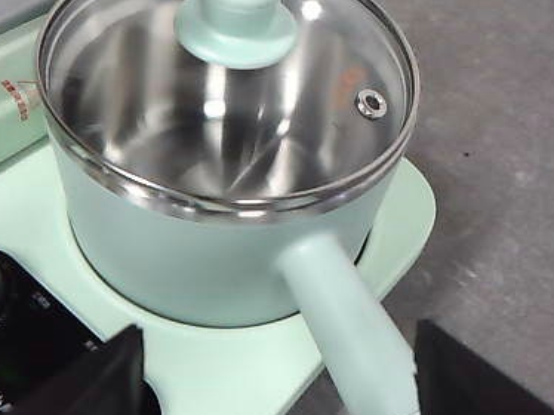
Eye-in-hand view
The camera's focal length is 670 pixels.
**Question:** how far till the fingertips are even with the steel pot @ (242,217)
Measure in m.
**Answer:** About 0.111m.

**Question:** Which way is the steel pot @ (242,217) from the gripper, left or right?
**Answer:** Left.

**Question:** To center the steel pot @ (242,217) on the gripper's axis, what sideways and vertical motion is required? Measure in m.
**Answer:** Left: 0.013m, then down: 0.024m.

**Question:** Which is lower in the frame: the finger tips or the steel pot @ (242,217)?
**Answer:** The finger tips.

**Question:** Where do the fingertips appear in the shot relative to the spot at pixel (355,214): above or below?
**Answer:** Below.

